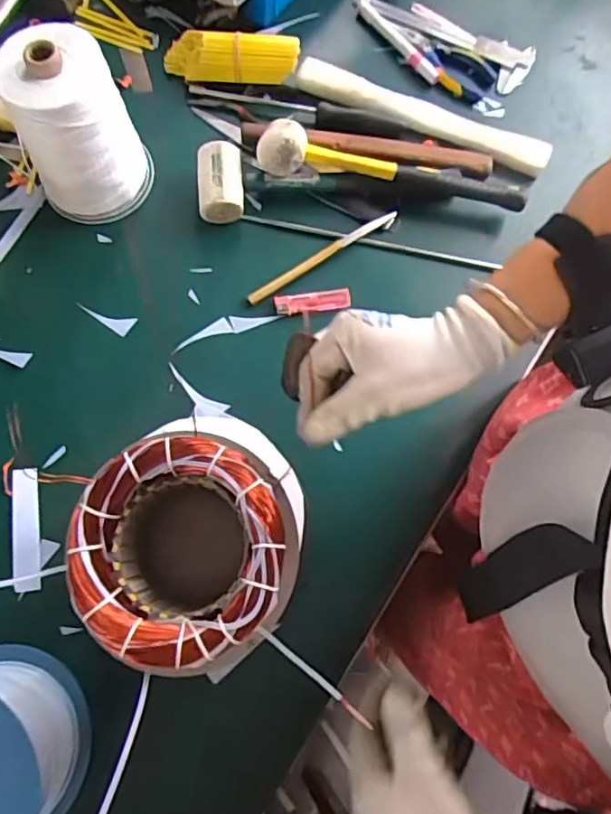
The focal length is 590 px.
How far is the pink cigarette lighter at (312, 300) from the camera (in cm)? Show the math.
Edge pixels: (274, 307), (351, 298)
Actual size across the view: about 8.1 cm
Size in the image = sqrt((351 - 274)^2 + (307 - 298)^2) = 78 px
Depth = focal length * actual size / size in the image = 590 * 8.1 / 78 = 61.3 cm
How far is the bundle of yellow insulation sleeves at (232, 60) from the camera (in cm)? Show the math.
Edge pixels: (164, 55), (298, 62)
Actual size across the view: about 15.7 cm
Size in the image = sqrt((298 - 164)^2 + (62 - 55)^2) = 134 px
Depth = focal length * actual size / size in the image = 590 * 15.7 / 134 = 69.1 cm
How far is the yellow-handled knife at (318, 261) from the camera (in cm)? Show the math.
Edge pixels: (247, 302), (396, 213)
Actual size across the view: about 18.5 cm
Size in the image = sqrt((396 - 247)^2 + (302 - 213)^2) = 174 px
Depth = focal length * actual size / size in the image = 590 * 18.5 / 174 = 62.7 cm
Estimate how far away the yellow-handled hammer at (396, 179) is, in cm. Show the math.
Edge pixels: (256, 147), (519, 189)
Actual size across the view: about 28.6 cm
Size in the image = sqrt((519 - 256)^2 + (189 - 147)^2) = 266 px
Depth = focal length * actual size / size in the image = 590 * 28.6 / 266 = 63.4 cm
